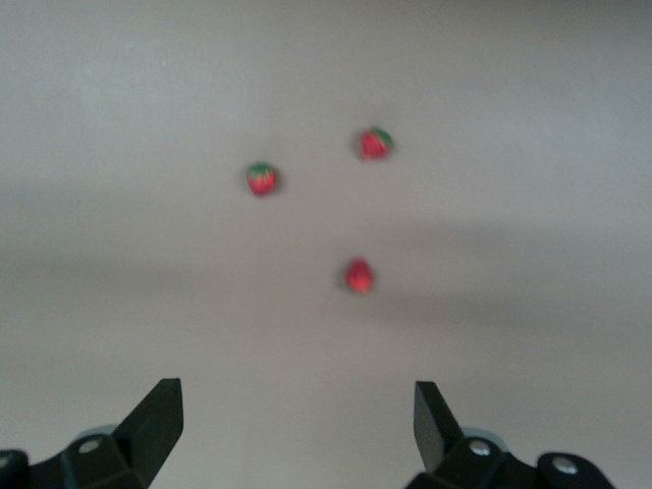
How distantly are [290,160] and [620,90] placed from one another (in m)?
0.36

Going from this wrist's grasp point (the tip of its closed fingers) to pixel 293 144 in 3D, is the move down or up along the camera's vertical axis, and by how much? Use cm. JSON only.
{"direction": "up", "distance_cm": 16.9}

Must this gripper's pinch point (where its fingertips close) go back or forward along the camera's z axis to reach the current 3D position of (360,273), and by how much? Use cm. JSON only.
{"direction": "forward", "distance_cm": 27.6}

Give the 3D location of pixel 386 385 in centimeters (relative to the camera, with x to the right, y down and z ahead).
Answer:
(7.3, 17.5, 49.3)

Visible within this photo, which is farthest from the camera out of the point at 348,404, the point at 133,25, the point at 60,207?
the point at 348,404

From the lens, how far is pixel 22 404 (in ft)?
1.63

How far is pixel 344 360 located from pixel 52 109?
1.407ft

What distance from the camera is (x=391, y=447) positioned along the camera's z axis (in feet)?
1.69

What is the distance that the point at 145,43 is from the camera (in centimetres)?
39.8

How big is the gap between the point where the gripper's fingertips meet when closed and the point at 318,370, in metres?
0.34

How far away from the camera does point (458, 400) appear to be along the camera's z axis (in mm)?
498

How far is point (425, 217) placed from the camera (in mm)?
444

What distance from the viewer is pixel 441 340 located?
47.9cm

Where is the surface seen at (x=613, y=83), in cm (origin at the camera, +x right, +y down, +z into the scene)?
(29.8, -17.1, 40.9)

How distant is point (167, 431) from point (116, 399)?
1.448 ft

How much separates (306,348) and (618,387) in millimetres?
400

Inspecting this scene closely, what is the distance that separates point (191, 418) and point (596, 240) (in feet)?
1.77

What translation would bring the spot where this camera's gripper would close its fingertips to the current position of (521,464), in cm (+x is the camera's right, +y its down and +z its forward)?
(6.4, 0.0, -5.7)

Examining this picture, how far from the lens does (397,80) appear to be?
0.41 meters

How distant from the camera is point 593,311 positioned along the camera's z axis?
0.47 m

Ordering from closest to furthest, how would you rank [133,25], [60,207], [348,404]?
[133,25] < [60,207] < [348,404]

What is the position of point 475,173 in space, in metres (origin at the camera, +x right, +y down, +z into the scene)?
(0.161, -0.080, 0.432)

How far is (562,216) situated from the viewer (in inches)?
17.44

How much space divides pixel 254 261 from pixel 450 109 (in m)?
0.27

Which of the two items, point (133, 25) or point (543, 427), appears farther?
point (543, 427)

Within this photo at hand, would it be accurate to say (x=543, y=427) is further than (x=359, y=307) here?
Yes

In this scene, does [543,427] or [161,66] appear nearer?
[161,66]
